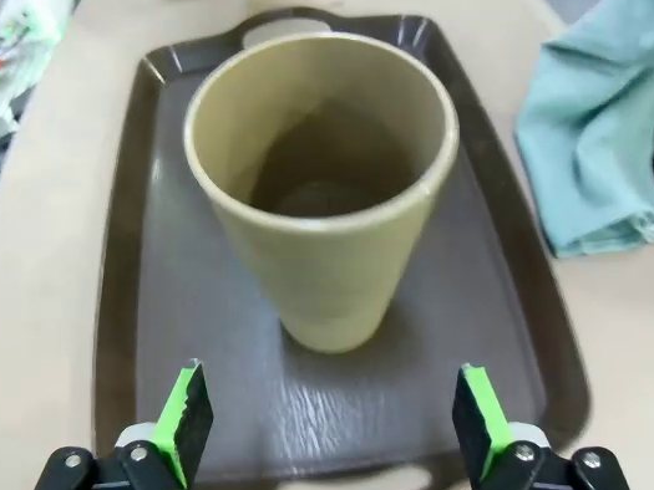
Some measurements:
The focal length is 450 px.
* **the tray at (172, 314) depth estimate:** 28 cm.
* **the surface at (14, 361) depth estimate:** 27 cm.
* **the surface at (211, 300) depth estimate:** 28 cm.
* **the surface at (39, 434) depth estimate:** 24 cm.
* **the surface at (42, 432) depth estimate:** 24 cm.
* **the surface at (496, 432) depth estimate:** 10 cm.
